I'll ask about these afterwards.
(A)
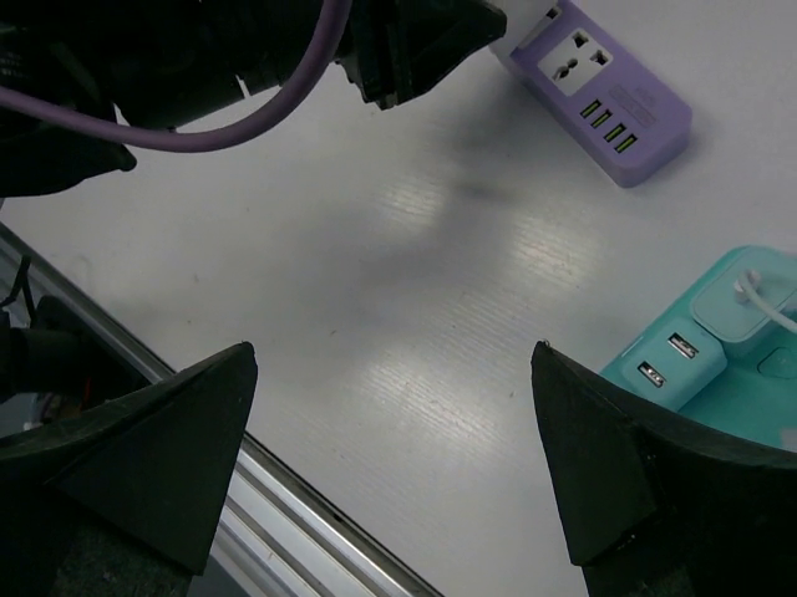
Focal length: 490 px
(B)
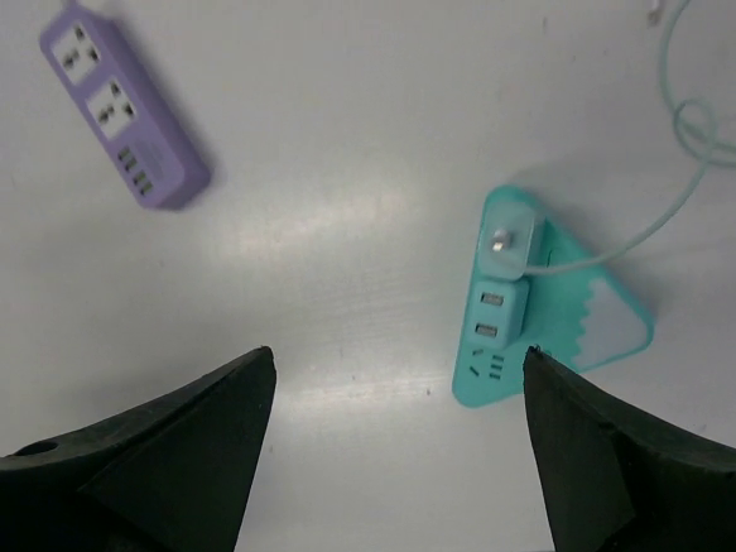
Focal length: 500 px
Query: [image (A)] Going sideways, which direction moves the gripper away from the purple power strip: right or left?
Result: left
